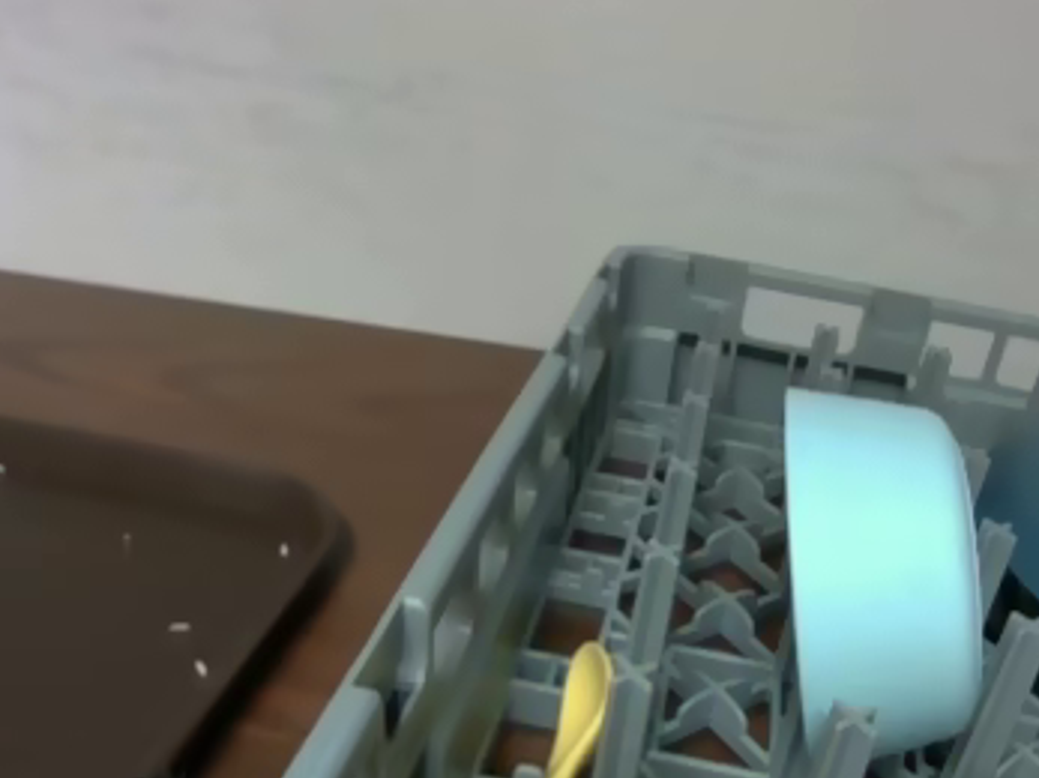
[request] Which one is farther, camera-wise: the light blue cup near (x=887, y=608) or the brown tray near (x=1, y=587)?
[reply] The brown tray is further away.
[request] I want to know how far the brown tray near (x=1, y=587) is from the light blue cup near (x=887, y=608).
[reply] I'd say 0.318 m.
[request] Length of the light blue cup near (x=887, y=608) (longest side)?
[reply] I'd guess 0.098 m.
